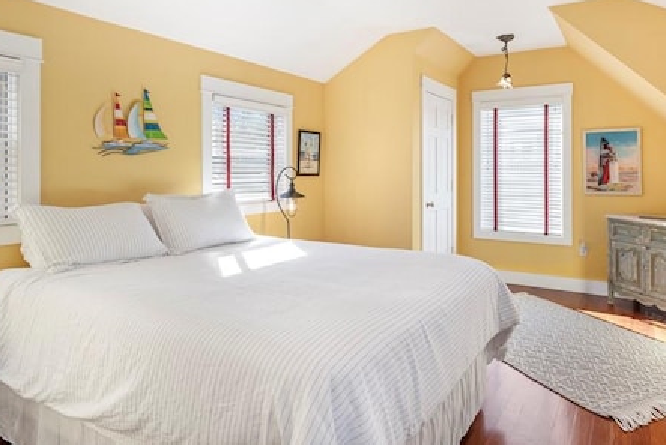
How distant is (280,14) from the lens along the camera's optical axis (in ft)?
11.5

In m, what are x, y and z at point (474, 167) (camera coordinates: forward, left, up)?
(5.08, -1.62, 0.63)

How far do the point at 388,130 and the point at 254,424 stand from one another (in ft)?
11.3

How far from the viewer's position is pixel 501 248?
506cm

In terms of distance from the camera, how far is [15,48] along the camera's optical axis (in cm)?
254

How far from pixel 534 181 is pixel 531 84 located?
3.39ft

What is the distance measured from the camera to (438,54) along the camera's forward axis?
4392 millimetres

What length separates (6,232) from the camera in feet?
8.51

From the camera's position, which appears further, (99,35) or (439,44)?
(439,44)

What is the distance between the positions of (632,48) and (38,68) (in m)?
3.99

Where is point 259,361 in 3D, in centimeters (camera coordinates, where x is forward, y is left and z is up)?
(135, 20, -39)

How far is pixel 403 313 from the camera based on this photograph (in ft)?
5.51

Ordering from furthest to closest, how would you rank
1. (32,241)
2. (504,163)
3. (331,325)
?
(504,163) > (32,241) > (331,325)

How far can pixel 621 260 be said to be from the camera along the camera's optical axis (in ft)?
13.1

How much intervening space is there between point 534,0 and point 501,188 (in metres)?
2.20

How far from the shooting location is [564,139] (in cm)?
452

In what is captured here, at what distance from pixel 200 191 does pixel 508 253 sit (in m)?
3.34

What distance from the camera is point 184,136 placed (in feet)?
11.4

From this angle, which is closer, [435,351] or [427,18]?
[435,351]

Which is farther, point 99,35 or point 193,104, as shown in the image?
point 193,104

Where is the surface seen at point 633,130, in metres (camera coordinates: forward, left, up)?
(4.14, -2.90, 0.89)

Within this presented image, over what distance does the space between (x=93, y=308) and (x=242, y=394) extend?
851 mm

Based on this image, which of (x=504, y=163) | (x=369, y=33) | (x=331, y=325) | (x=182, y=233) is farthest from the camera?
(x=504, y=163)
